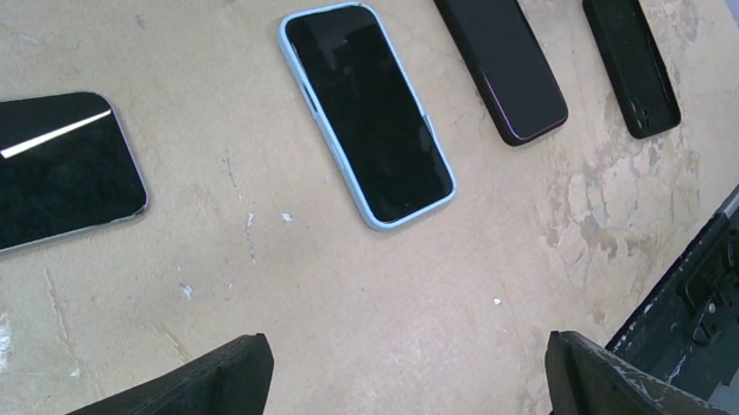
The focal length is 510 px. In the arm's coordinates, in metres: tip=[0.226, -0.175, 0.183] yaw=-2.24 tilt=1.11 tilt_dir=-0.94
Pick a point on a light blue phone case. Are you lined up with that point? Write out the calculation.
Light blue phone case: pixel (375, 223)
Where the gripper would land if it went straight down: (279, 355)
Error right in the picture ≈ 0.053 m
Error up in the picture ≈ 0.084 m
Picture right, in the arm's axes = (cos(yaw), sin(yaw)) = (cos(-2.24), sin(-2.24)) = (-0.620, -0.784)
Picture up, in the arm's axes = (-sin(yaw), cos(yaw)) = (0.784, -0.620)
Move = error right × picture right + error up × picture up = 0.053 × (-0.620, -0.784) + 0.084 × (0.784, -0.620) = (0.033, -0.094) m
Goal = tip + move = (0.226, -0.175) + (0.033, -0.094) = (0.259, -0.269) m
Length of the move = √(0.033² + (-0.094)²) = 0.100 m
Lined up (within 0.02 m)? 0.100 ≥ 0.02, so no
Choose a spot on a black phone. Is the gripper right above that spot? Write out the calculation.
Black phone: pixel (32, 176)
Where the gripper would land if it went straight down: (279, 355)
Error right in the picture ≈ -0.126 m
Error up in the picture ≈ 0.084 m
Picture right, in the arm's axes = (cos(yaw), sin(yaw)) = (cos(-2.24), sin(-2.24)) = (-0.620, -0.784)
Picture up, in the arm's axes = (-sin(yaw), cos(yaw)) = (0.784, -0.620)
Move = error right × picture right + error up × picture up = -0.126 × (-0.620, -0.784) + 0.084 × (0.784, -0.620) = (0.144, 0.047) m
Goal = tip + move = (0.226, -0.175) + (0.144, 0.047) = (0.370, -0.128) m
Length of the move = √(0.144² + 0.047²) = 0.151 m
Lined up (within 0.02 m)? 0.151 ≥ 0.02, so no
